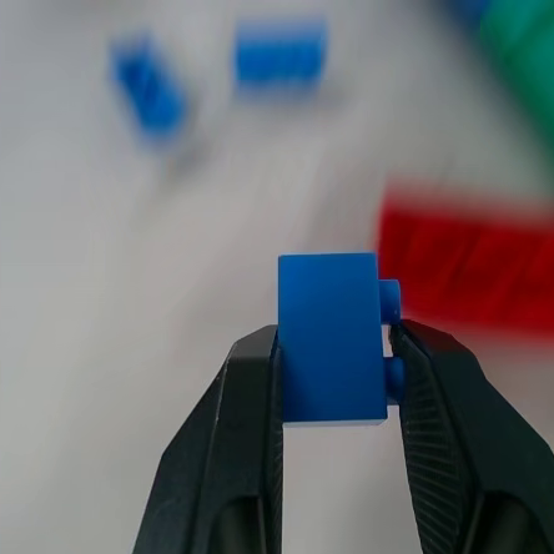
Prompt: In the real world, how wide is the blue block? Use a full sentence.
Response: To grasp the blue block, the gripper must open about 1.9 cm.

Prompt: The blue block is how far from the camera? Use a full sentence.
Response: The blue block appears at a camera distance of 9.0 cm.

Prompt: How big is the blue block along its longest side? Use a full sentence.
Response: Judging from the image, the blue block is about 3.1 cm long.

